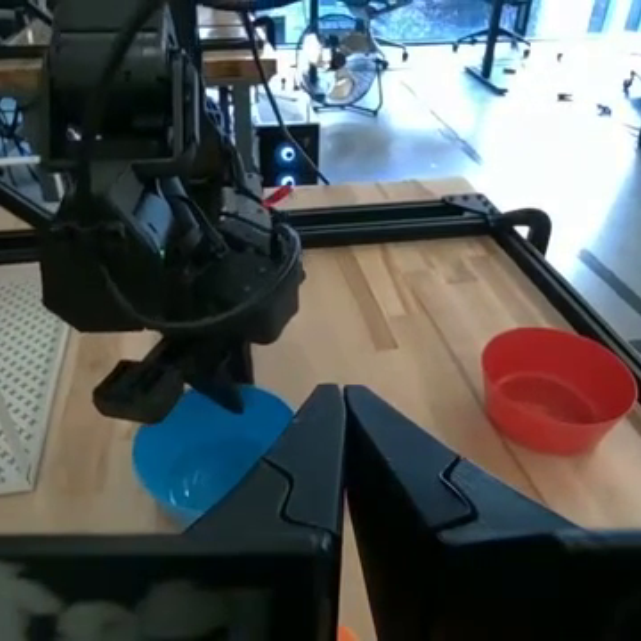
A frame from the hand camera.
**Tell me if the blue bowl near (198, 451) is further right than the fingers.**
No.

**Please report the distance between the lens and the blue bowl near (198, 451). Report lengths in cm.**
44.0

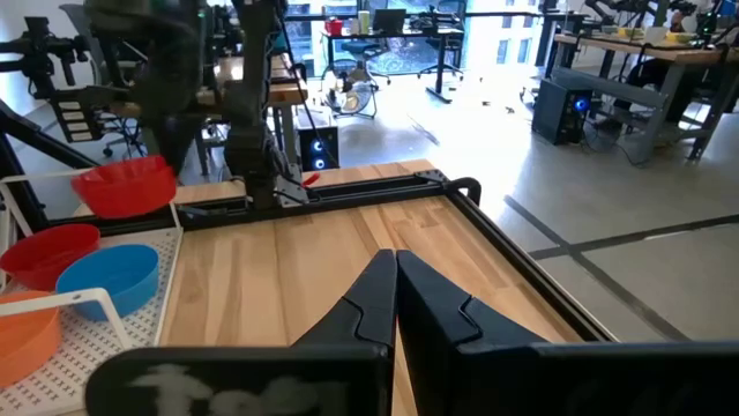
**Tell me if the red bowl near (127, 188) is further right than the fingers.**
No.

**Please report the distance between the lens and the red bowl near (127, 188). Report lengths in cm.**
43.1

